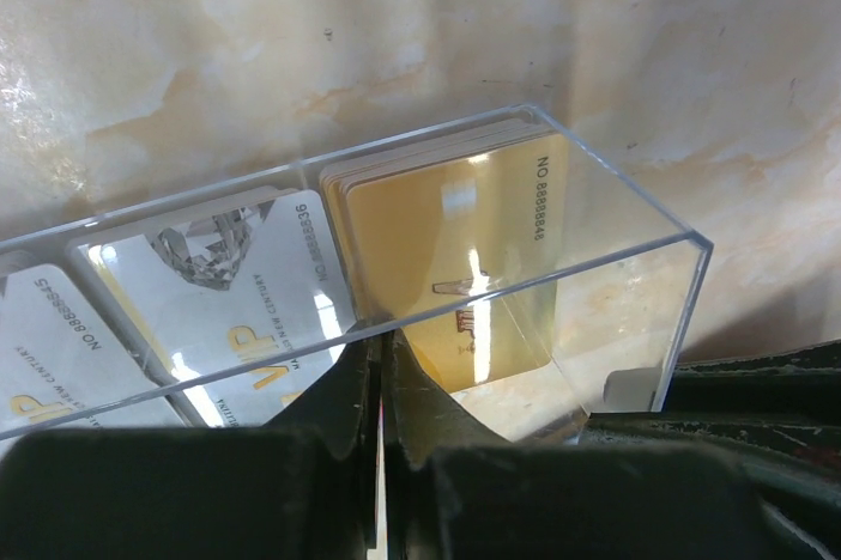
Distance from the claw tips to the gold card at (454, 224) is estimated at 1.6 inches.
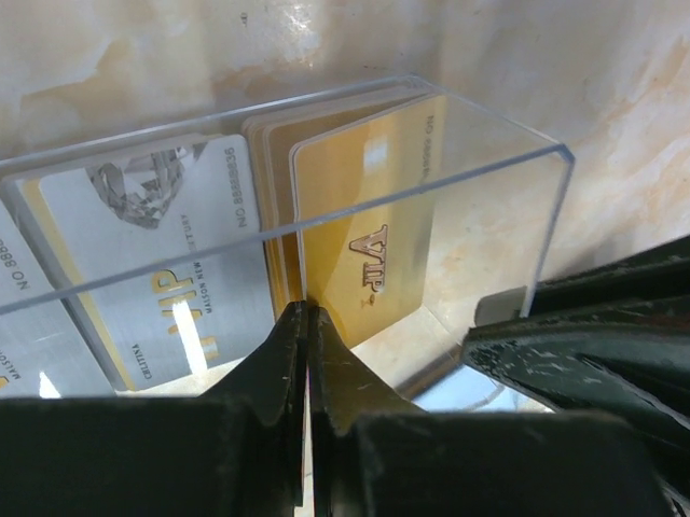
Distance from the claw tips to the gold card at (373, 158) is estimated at 2.1 inches.
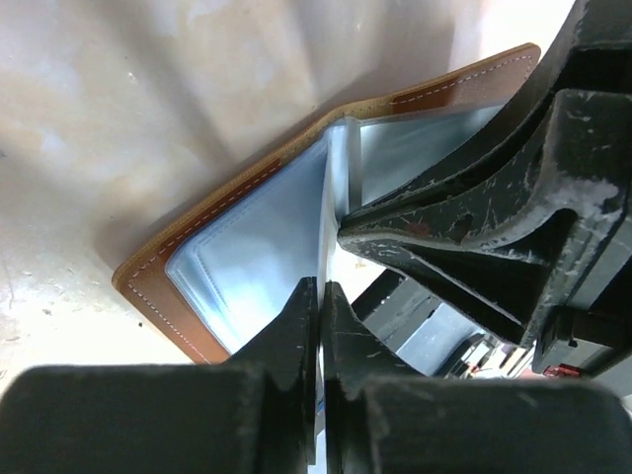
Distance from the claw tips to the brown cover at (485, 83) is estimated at 4.1 inches.
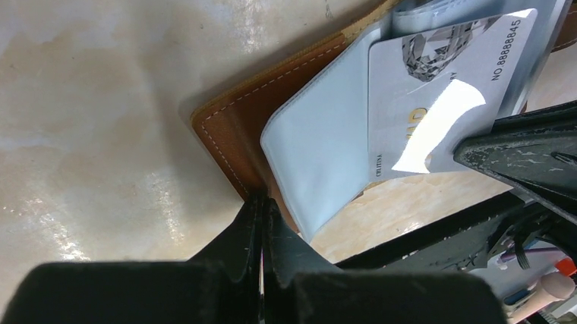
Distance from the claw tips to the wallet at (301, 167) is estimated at 1.1 inches.
